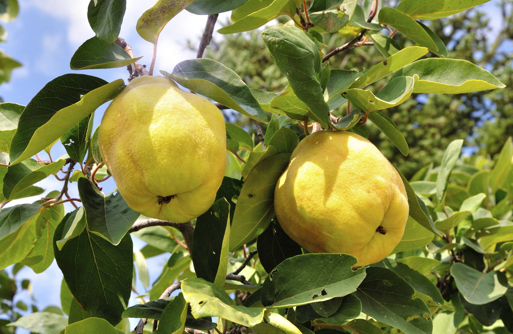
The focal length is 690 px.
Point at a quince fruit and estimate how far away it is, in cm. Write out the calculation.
Position in the image: (163, 148)
Opposite edges: (135, 78), (192, 218)
Size in pixels = sqrt((192 - 135)^2 + (218 - 78)^2) = 151 px
Physical size ≈ 9.2 cm
Distance = focal length * physical size / size in pixels = 690 * 9.2 / 151 = 42.0 cm
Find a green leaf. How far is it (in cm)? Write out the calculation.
Position in the image: (59, 111)
Opposite edges: (10, 152), (121, 79)
Size in pixels = sqrt((121 - 10)^2 + (152 - 79)^2) = 133 px
Physical size ≈ 8.8 cm
Distance = focal length * physical size / size in pixels = 690 * 8.8 / 133 = 45.7 cm
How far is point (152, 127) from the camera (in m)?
0.404
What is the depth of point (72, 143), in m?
0.535
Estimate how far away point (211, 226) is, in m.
0.472
